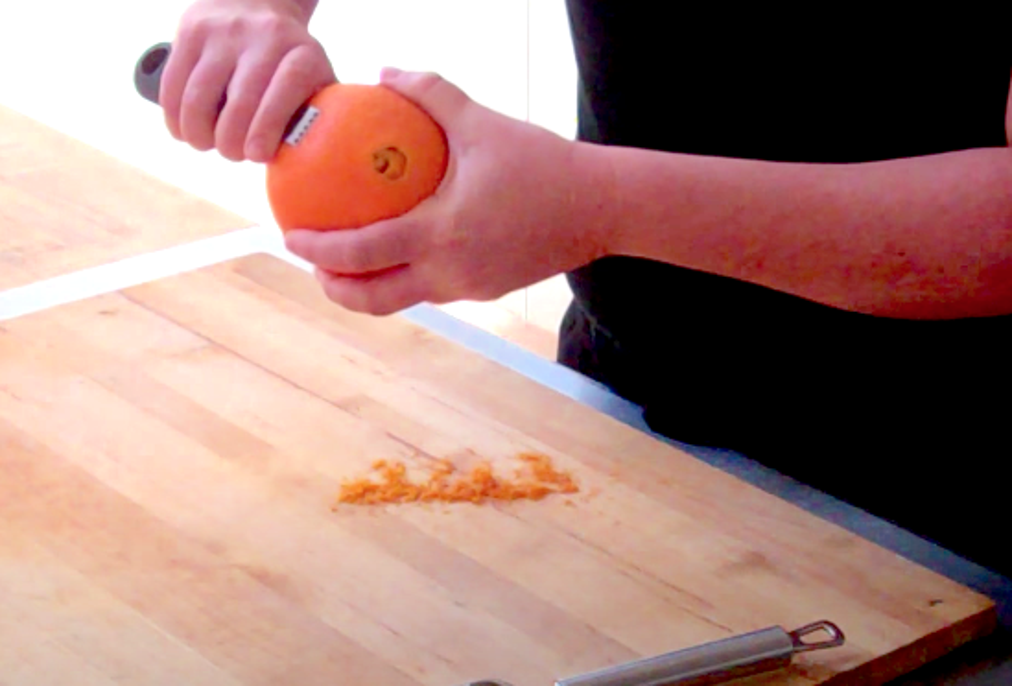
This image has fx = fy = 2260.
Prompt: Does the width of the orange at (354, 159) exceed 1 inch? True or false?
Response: True.

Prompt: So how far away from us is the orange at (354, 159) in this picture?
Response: 39.5 inches.

